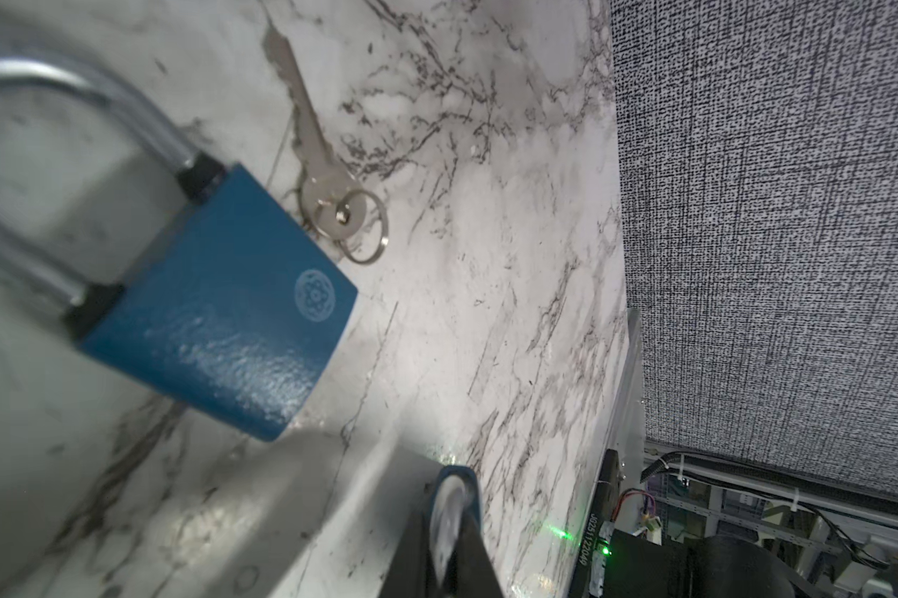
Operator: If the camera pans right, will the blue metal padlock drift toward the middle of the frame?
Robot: no
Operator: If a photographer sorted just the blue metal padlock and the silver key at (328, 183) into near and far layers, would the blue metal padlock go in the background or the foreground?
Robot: the foreground
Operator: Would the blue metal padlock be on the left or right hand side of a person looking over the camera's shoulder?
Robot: left
